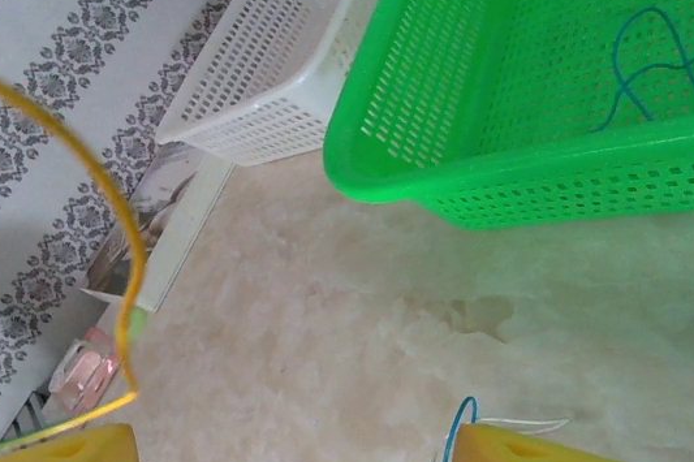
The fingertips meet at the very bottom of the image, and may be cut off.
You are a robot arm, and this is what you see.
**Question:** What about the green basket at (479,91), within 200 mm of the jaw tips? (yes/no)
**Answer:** no

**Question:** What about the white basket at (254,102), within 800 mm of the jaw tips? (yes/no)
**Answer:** yes

